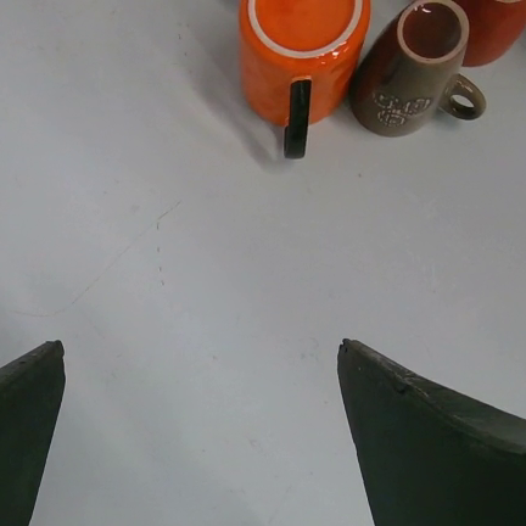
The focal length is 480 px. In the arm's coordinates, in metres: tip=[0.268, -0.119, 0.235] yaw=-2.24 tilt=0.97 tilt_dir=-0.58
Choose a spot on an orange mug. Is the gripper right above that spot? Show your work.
Orange mug: pixel (301, 45)
Where the gripper would land: (241, 341)
Offset right in the picture ≈ 0.046 m
Offset up in the picture ≈ 0.183 m
Picture right, in the arm's axes = (cos(yaw), sin(yaw)) = (cos(-2.24), sin(-2.24)) = (-0.620, -0.784)
Picture up, in the arm's axes = (-sin(yaw), cos(yaw)) = (0.784, -0.620)
Move = offset right * picture right + offset up * picture up = 0.046 * (-0.620, -0.784) + 0.183 * (0.784, -0.620) = (0.115, -0.150) m
Goal = tip + move = (0.268, -0.119) + (0.115, -0.150) = (0.383, -0.269) m
Distance to move = sqrt(0.115^2 + (-0.150)^2) = 0.189 m
Lined up (within 0.02 m)? 0.189 >= 0.02, so no
